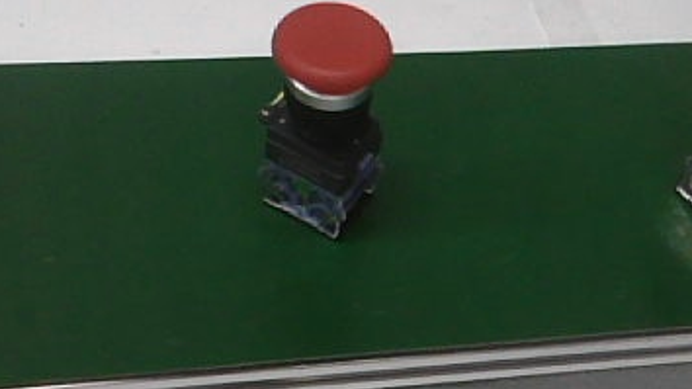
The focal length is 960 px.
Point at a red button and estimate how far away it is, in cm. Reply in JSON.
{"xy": [331, 45], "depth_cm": 29.4}
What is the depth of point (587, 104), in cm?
40.1
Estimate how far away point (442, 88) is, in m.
0.40
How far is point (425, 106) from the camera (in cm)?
39.2
